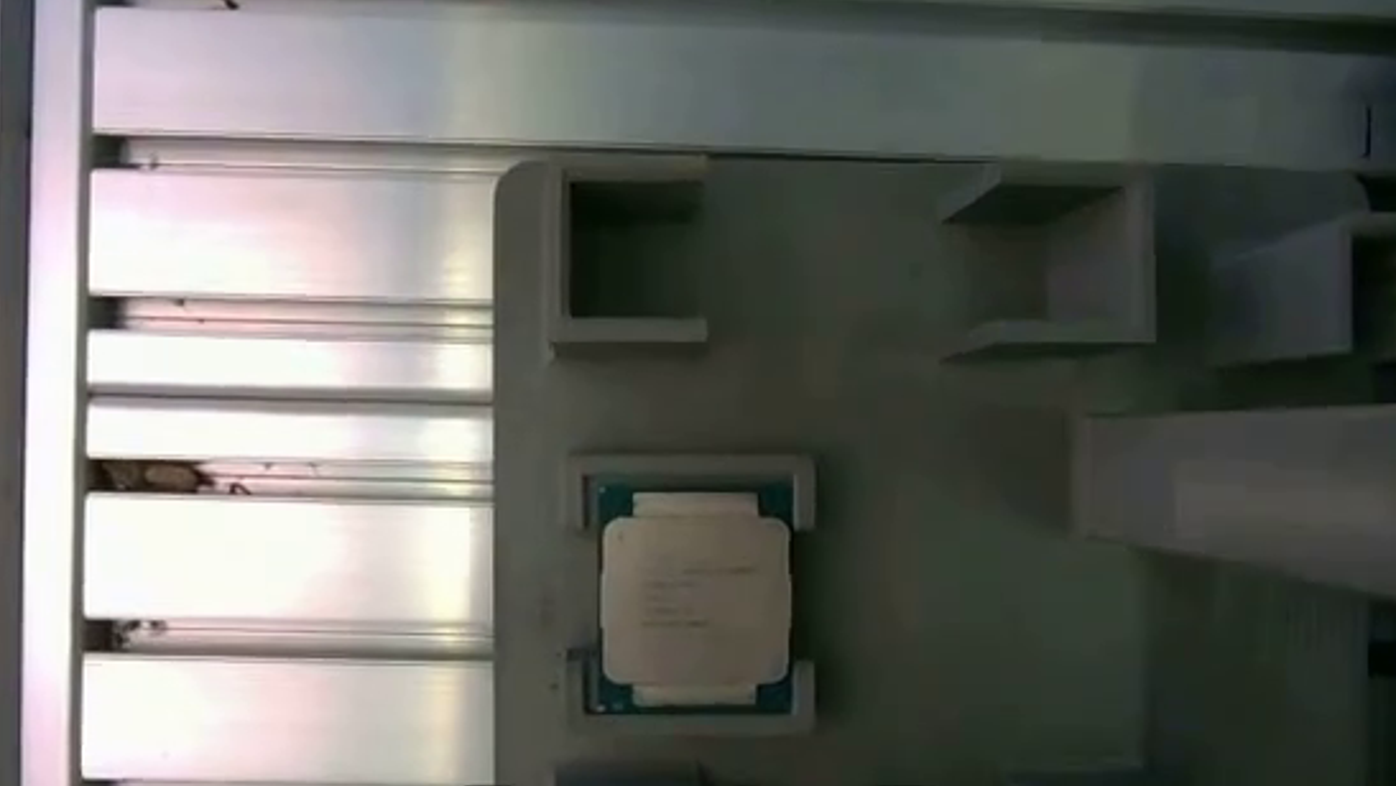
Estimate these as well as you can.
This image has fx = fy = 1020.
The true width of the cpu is 4 centimetres.
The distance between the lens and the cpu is 23 centimetres.
